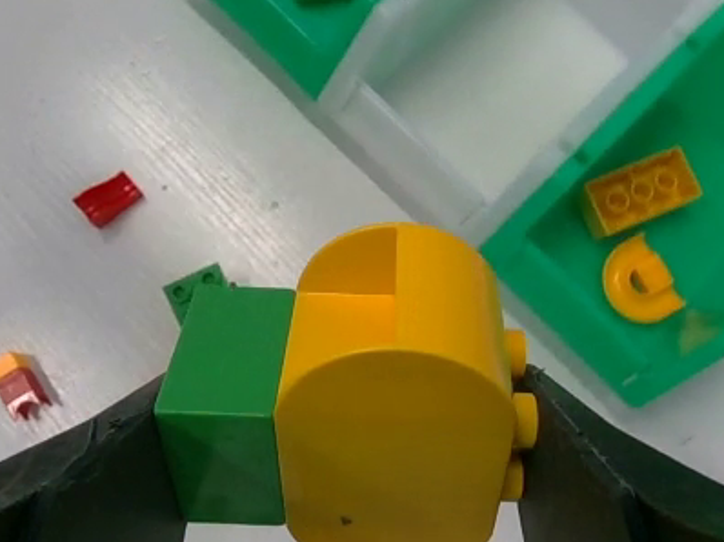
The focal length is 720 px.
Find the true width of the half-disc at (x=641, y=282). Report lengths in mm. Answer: Around 39 mm across.
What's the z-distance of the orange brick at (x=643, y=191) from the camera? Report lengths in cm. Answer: Roughly 41.0 cm.
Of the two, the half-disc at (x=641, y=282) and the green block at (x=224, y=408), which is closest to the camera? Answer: The green block is the nearer one.
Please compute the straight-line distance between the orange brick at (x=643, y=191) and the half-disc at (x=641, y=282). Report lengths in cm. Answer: Roughly 5.2 cm.
